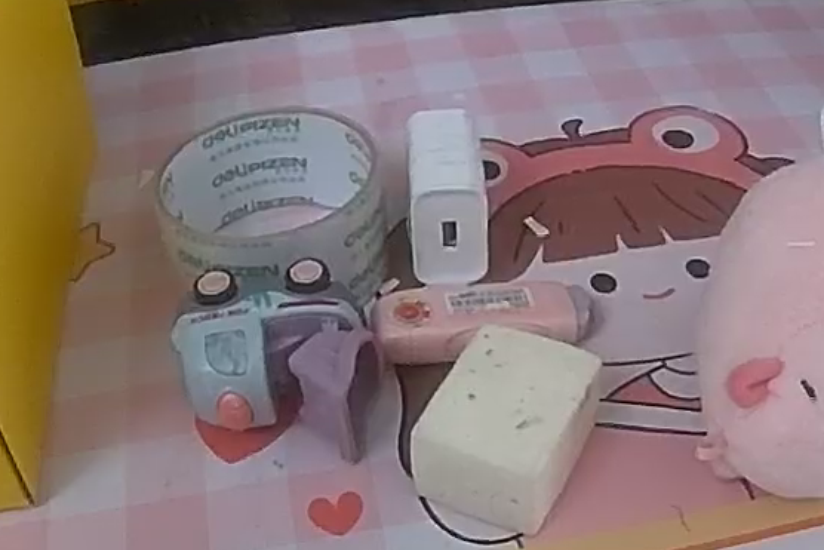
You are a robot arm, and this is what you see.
Q: Sorting the image centre and the tape roll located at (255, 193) by x descending, which comes first, the object or the centre?
A: the centre
Q: Explaining to a person looking back at the camera: is the pink plush toy on their right or left relative to the tape roll?
A: left
Q: Plotting raw top-origin pixel (x, y) centers on a standard y-up chart, which point sits nearer the chart's bottom, the tape roll or the white block located at (494, 448)?
A: the tape roll
Q: Measuring sideways from the pink plush toy, which edge of the frame, left or right, could a ruler reach in the shortest distance?
A: right
